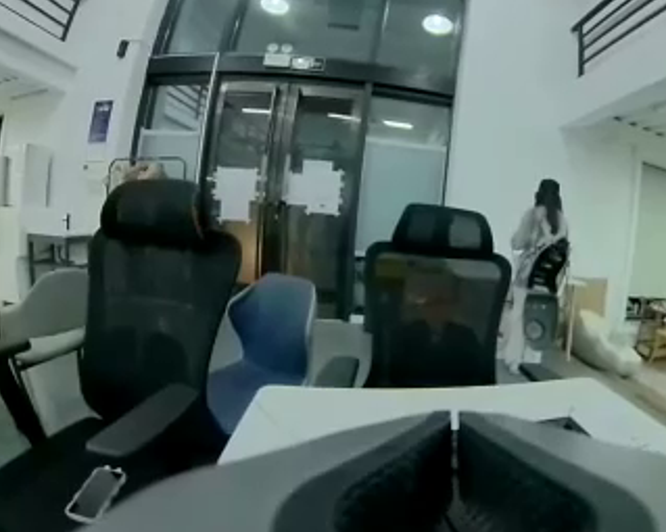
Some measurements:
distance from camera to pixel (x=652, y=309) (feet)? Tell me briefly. Close to 8.1 ft.
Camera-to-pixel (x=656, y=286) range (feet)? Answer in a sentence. I'd estimate 8.3 ft.
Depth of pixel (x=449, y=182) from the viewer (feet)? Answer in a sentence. That's 9.4 ft.
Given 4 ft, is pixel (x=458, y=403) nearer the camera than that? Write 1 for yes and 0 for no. 1
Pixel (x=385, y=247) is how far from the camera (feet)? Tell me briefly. Somewhere near 3.5 ft.
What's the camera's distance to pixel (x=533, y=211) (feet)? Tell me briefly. Somewhere near 6.4 ft.
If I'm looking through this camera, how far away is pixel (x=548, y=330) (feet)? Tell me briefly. 6.4 ft or so.
